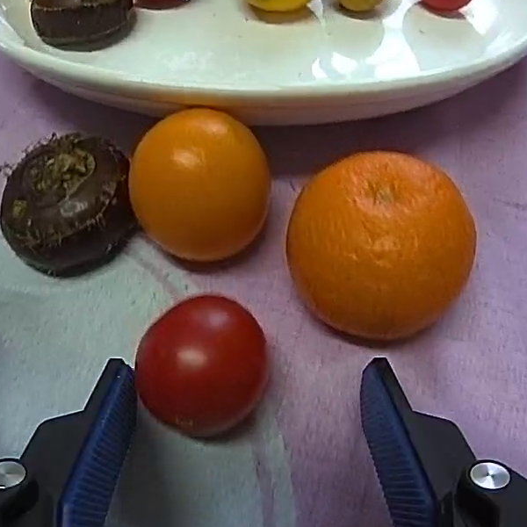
Query: Suppose the picture is mirrored left-to-right. Is the dark brown fruit at (63, 217) then to the right or left of the red tomato at (200, 364)?
(1) left
(2) right
Result: (2) right
Query: Sweeping the dark brown fruit at (63, 217) closer to the red tomato at (200, 364): fingers go on which side of the dark brown fruit at (63, 217), left or right, in the camera view?
(1) right
(2) left
Result: (2) left
Query: If I add a logo on one half, which half keeps it off the orange at (380, 233), right or left?
(1) right
(2) left
Result: (2) left
Query: Which side of centre, right or left, is the only one the orange at (380, 233) is present in?
(1) left
(2) right
Result: (2) right
